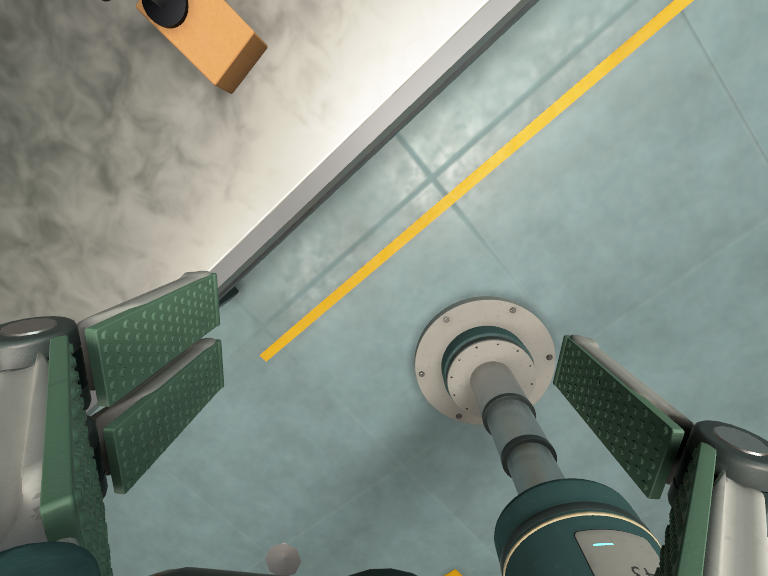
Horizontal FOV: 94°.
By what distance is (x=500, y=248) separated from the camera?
1.348 metres

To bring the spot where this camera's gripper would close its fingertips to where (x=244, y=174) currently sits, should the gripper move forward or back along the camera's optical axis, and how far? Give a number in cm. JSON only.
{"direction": "forward", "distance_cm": 34.2}

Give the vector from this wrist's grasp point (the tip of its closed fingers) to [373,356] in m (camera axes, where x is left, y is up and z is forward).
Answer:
(0.046, -0.260, 1.322)

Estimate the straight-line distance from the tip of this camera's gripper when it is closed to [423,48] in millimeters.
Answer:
448

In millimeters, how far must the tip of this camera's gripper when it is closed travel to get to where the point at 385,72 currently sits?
433

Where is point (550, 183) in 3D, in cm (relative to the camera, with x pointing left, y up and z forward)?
(-59.7, 37.4, 127.6)

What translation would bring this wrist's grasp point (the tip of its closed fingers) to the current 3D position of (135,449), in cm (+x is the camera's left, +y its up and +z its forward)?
(8.6, -2.7, -5.3)

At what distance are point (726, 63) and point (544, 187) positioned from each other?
65.7 centimetres

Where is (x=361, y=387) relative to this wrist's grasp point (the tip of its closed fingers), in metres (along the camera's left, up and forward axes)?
(0.099, -0.402, 1.366)

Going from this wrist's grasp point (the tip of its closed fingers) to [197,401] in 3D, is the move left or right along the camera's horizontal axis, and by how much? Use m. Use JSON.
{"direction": "left", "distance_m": 0.085}

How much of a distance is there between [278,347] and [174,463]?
83.2 centimetres

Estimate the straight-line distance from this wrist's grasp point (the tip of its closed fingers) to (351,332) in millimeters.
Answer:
1312

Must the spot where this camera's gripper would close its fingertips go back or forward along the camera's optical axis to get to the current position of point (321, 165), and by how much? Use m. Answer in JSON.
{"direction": "forward", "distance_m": 0.334}

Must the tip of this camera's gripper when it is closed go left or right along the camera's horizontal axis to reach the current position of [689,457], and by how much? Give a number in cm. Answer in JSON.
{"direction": "right", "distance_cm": 8.8}

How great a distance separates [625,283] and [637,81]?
697 mm

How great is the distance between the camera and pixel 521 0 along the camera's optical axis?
1.472 feet

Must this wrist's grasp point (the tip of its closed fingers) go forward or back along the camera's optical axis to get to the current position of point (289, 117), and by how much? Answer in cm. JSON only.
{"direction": "forward", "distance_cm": 31.9}

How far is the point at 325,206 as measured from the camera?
4.365ft

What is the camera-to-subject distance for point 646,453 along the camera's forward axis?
113 mm

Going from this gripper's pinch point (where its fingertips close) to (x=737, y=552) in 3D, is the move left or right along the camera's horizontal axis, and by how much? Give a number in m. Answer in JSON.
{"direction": "right", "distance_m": 0.072}
